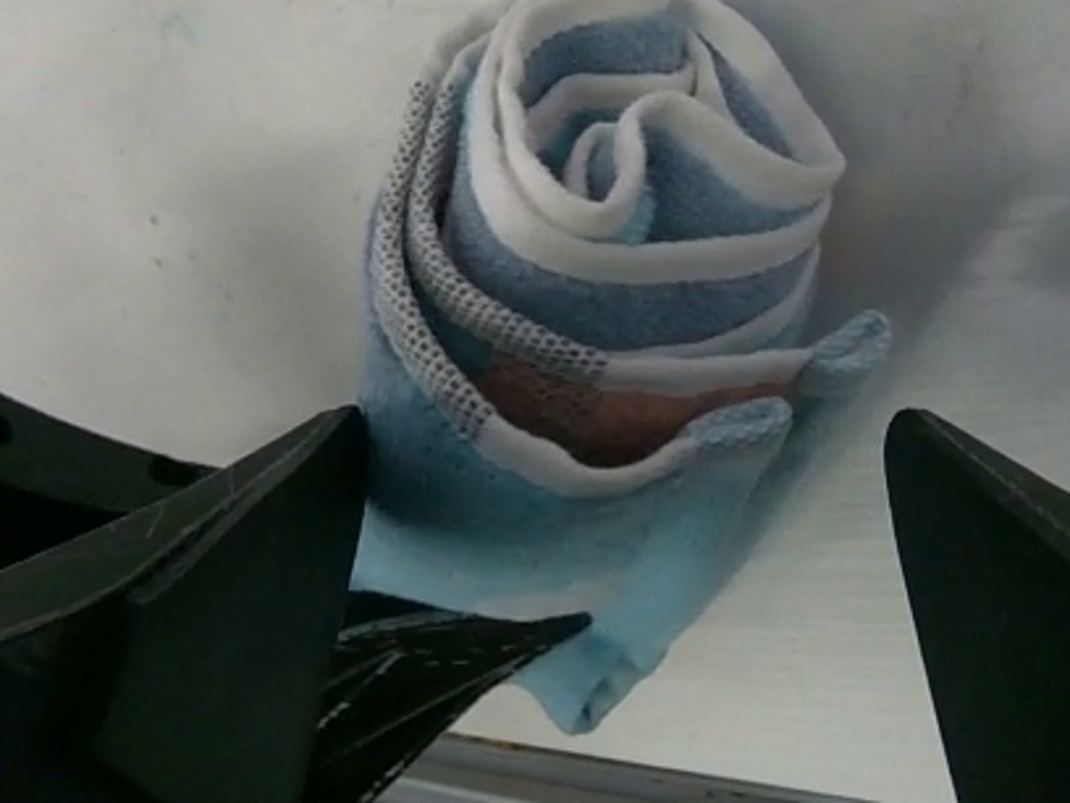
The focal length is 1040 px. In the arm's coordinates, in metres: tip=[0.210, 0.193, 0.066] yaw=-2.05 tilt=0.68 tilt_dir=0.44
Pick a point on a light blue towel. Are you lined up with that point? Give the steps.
Light blue towel: at (601, 284)
Spot straight below the gripper: (625, 437)
Gap right in the image ≈ -0.001 m
Gap up in the image ≈ 0.026 m
Image right, in the arm's axes = (cos(yaw), sin(yaw)) = (cos(-2.05), sin(-2.05)) = (-0.461, -0.887)
Image up, in the arm's axes = (-sin(yaw), cos(yaw)) = (0.887, -0.461)
Move = gap right × image right + gap up × image up = -0.001 × (-0.461, -0.887) + 0.026 × (0.887, -0.461) = (0.024, -0.011) m
Target = tip + move = (0.210, 0.193) + (0.024, -0.011) = (0.234, 0.182) m
Length of the move = √(0.024² + (-0.011)²) = 0.026 m
Lined up (within 0.02 m)? 0.026 ≥ 0.02, so no
